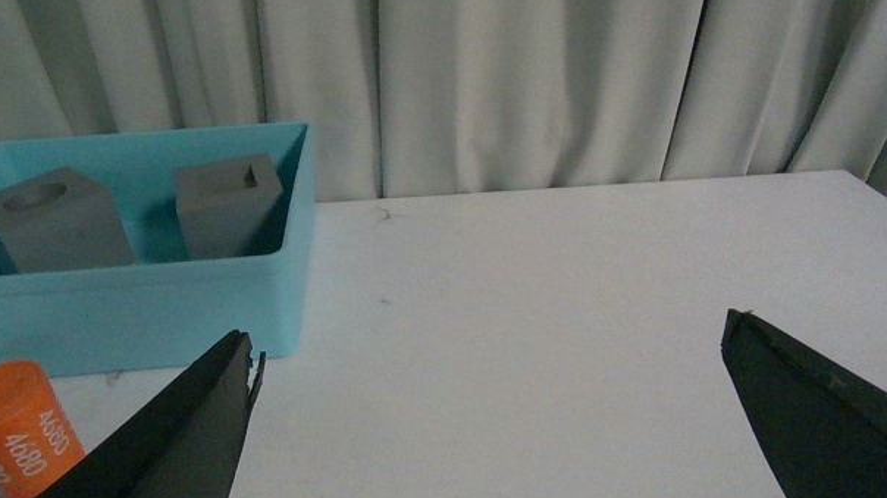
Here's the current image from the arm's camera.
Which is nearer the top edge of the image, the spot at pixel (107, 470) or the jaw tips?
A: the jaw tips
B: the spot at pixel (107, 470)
A: the jaw tips
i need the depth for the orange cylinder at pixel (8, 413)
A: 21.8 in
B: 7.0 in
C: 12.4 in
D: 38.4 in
C: 12.4 in
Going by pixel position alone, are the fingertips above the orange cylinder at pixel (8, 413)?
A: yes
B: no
A: yes
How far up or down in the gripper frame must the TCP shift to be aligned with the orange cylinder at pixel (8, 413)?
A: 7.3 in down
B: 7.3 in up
A: 7.3 in down
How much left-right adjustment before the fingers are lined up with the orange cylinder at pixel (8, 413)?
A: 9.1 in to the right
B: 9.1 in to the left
B: 9.1 in to the left
